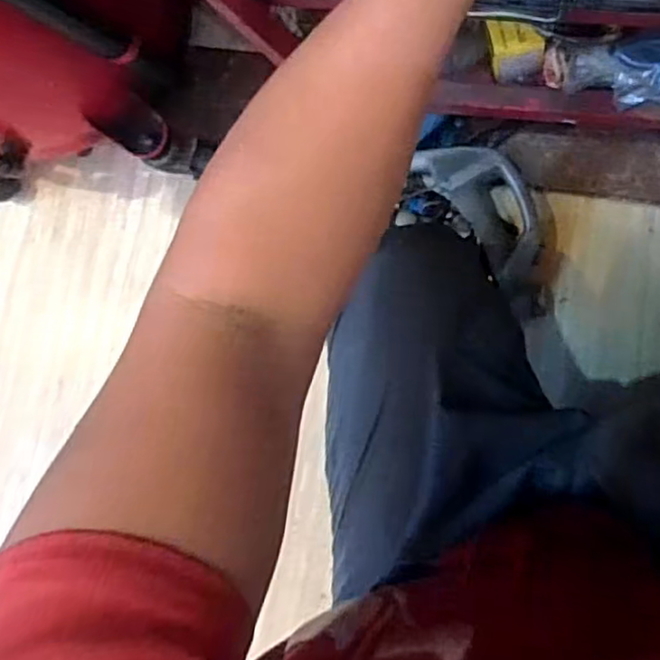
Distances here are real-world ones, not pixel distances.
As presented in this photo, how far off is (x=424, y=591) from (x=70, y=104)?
0.80 metres

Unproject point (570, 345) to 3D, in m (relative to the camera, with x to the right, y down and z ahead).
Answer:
(0.322, 0.021, 0.842)

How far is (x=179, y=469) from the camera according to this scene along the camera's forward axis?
29.6 cm

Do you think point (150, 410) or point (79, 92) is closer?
point (150, 410)

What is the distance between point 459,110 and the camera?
72.4 cm

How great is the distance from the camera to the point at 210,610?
0.26 meters

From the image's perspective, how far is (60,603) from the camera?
253 millimetres

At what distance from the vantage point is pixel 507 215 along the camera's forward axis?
853 mm

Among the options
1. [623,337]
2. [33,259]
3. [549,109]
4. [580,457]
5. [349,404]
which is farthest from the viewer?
[33,259]

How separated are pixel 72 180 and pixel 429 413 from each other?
0.73 metres

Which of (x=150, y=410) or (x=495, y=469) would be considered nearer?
(x=150, y=410)

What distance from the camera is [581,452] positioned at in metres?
0.53

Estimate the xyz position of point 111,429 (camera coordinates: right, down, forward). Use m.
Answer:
(-0.084, 0.036, 0.304)

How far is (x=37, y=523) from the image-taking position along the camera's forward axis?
0.29m

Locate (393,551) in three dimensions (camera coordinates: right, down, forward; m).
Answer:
(0.058, 0.171, 0.567)

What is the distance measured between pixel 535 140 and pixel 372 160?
1.947 ft

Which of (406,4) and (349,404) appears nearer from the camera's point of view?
(406,4)

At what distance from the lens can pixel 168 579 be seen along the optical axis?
259 millimetres

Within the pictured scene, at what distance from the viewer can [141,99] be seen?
84.8 centimetres

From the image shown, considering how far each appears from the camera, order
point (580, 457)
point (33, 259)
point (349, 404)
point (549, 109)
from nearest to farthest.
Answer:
point (580, 457) < point (349, 404) < point (549, 109) < point (33, 259)

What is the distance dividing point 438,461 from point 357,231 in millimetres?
278

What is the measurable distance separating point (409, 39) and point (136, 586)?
242 mm

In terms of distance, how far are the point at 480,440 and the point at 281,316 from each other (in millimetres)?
286
